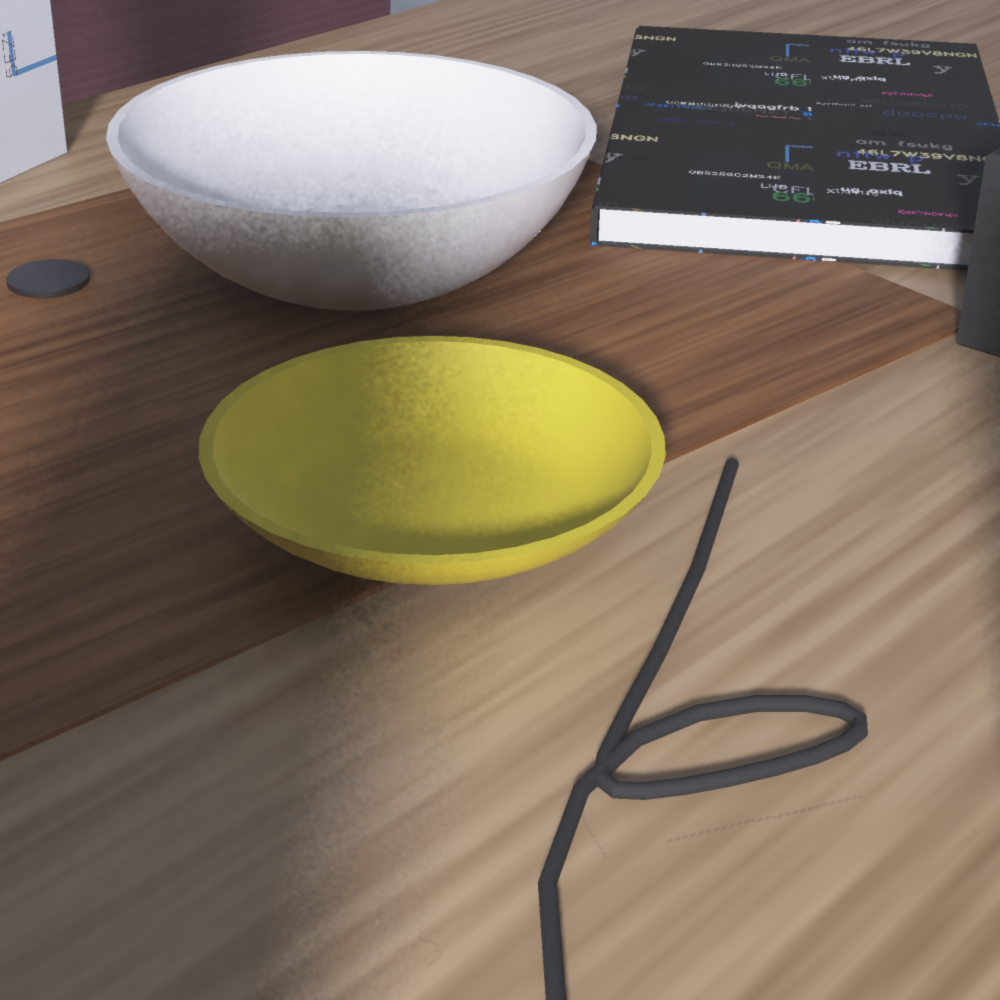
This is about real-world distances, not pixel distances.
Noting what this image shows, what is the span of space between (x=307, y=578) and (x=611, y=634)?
6.6 centimetres

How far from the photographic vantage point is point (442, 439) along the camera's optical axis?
43.0 centimetres

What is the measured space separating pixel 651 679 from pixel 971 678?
6.4cm

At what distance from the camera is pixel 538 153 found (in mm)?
533

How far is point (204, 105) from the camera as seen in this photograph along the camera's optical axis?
542 mm

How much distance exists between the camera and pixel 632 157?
1.872 feet

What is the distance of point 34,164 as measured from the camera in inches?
23.31

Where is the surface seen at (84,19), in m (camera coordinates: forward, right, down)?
(1.007, -0.229, -0.265)

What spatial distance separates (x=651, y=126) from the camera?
0.595 meters

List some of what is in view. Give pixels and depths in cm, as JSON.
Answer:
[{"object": "book", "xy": [797, 148], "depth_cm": 58.0}, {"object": "bowl", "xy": [350, 163], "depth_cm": 55.9}]

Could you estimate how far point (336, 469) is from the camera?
41.8 centimetres

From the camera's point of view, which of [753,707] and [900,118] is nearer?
[753,707]

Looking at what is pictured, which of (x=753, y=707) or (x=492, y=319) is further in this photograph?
(x=492, y=319)

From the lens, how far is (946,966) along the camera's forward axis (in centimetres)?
29.4

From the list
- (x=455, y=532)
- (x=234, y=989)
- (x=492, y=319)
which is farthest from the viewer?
(x=492, y=319)

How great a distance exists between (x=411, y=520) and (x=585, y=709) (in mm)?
70

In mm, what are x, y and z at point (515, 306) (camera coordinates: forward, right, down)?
(505, 4, -54)

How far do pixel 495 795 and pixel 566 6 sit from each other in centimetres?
50.7
